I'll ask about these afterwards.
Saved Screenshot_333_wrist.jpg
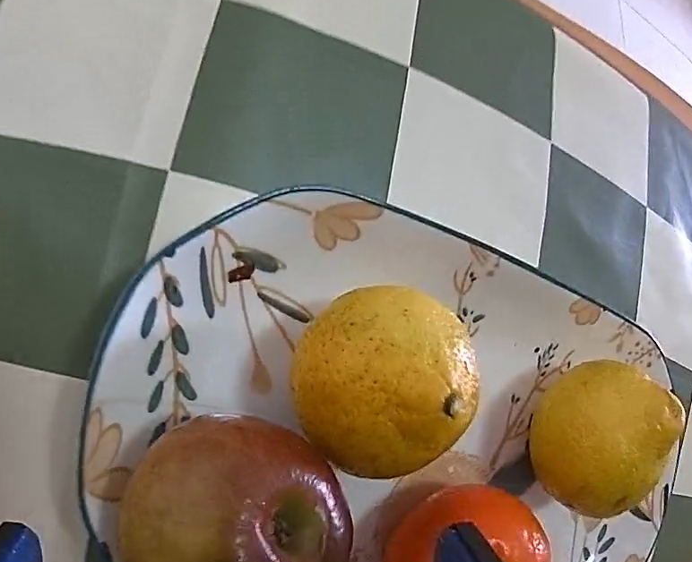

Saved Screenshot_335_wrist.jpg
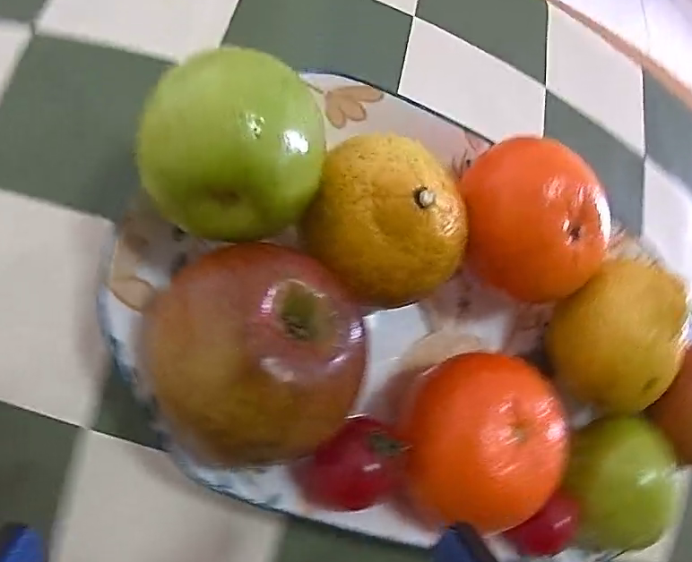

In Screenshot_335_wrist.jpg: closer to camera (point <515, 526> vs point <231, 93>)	Point <231, 93>.
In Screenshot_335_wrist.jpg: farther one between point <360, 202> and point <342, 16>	Point <342, 16>.
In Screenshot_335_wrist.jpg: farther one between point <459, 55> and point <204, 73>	Point <459, 55>.
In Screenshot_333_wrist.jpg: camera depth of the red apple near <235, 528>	12.0 centimeters.
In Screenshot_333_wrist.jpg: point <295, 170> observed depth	20.0 centimeters.
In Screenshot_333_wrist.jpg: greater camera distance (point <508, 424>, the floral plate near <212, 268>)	Point <508, 424>.
